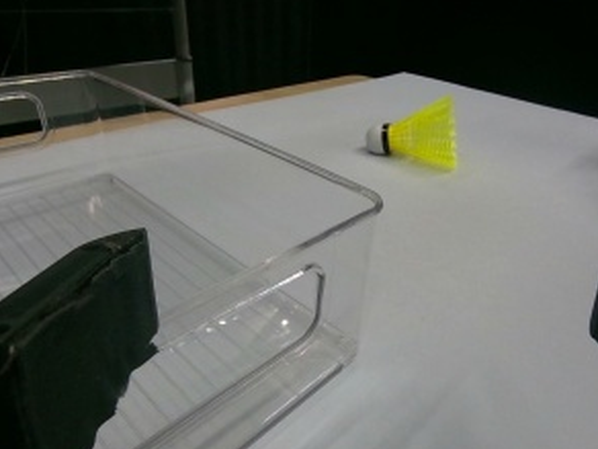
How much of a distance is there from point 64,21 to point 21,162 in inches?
65.09

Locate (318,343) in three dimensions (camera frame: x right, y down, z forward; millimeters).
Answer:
(8, 49, 181)

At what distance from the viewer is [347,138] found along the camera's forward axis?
0.450 m

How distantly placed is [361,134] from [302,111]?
0.093 metres

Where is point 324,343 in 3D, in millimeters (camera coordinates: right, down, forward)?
(11, 49, 182)

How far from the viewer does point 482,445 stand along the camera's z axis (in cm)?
16.5

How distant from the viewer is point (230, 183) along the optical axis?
23.5 centimetres

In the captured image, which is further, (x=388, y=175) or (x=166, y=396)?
(x=388, y=175)

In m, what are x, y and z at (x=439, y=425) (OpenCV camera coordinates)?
(0.056, 0.080, 0.172)

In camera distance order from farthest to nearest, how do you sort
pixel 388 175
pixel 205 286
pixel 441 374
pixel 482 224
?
pixel 388 175 → pixel 482 224 → pixel 205 286 → pixel 441 374

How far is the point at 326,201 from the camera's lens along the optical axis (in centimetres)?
18.5

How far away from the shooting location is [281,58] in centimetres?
204.2

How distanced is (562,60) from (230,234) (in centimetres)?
84.4

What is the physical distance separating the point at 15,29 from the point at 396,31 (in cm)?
134.1

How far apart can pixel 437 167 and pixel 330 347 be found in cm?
25.5

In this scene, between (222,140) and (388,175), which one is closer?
(222,140)

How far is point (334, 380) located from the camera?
191 millimetres

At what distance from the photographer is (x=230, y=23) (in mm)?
1920

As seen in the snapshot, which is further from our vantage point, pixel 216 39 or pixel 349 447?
pixel 216 39

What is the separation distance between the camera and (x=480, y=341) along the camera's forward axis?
211 millimetres

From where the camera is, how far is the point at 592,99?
0.768 metres

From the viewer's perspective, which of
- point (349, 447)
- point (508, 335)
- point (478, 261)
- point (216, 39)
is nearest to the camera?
point (349, 447)
